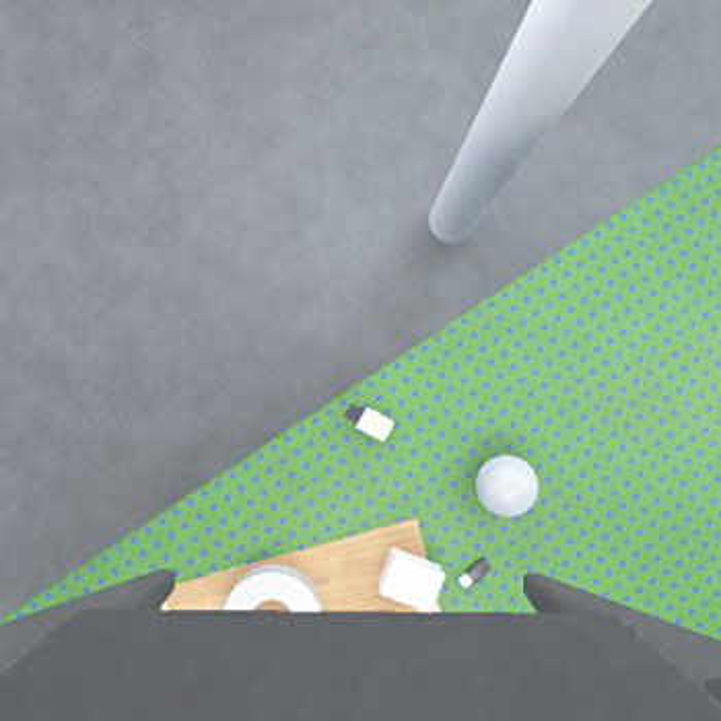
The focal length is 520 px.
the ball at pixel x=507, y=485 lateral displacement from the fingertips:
10.5 centimeters to the right
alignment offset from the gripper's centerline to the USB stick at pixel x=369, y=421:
1.3 centimeters to the right and 3.0 centimeters up
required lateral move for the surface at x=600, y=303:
right
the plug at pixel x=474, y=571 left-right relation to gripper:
right
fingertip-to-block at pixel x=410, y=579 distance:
23.1 centimeters
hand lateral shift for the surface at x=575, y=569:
16.9 centimeters to the right
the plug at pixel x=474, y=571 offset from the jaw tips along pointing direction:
23.2 centimeters
